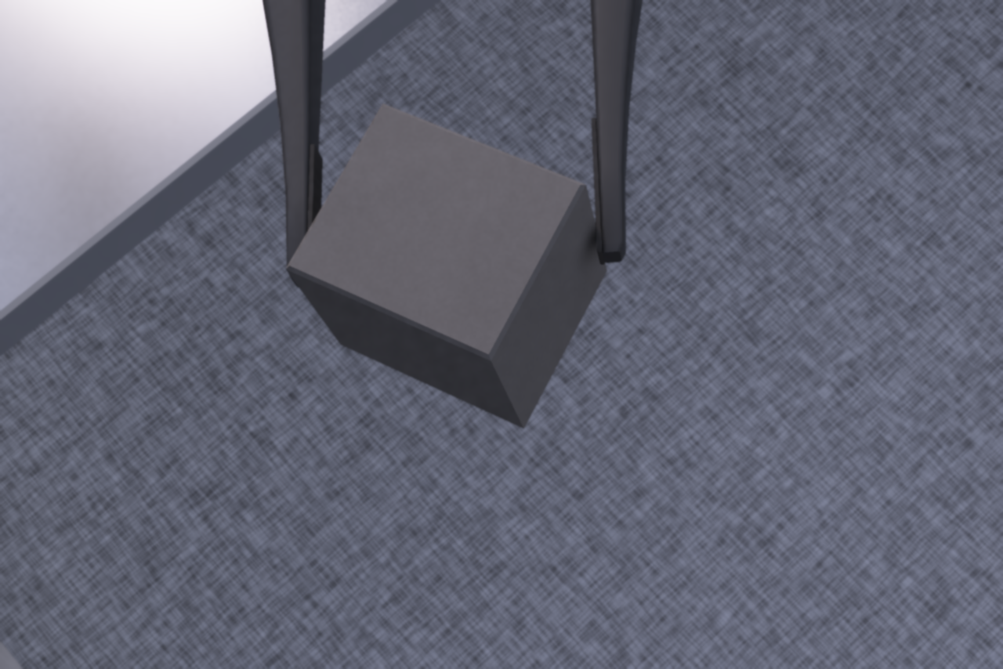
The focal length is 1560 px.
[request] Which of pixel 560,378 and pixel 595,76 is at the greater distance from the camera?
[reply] Pixel 560,378
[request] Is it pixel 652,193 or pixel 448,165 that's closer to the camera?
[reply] Pixel 448,165
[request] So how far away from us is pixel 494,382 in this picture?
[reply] 27.1 cm
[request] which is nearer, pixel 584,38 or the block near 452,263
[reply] The block near 452,263
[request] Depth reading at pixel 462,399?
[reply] 29.6 cm
